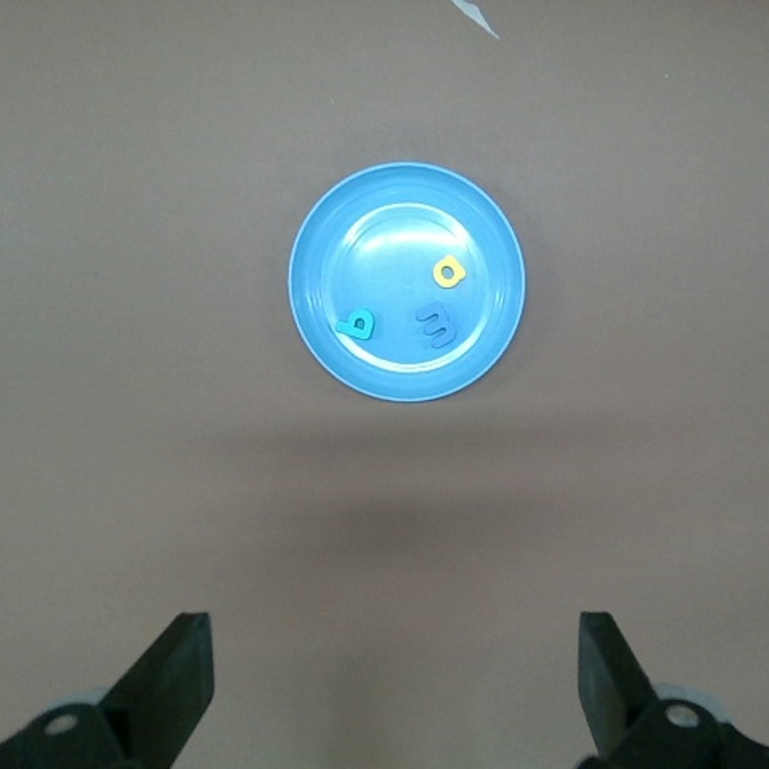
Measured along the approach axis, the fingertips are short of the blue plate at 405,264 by 15 inches.
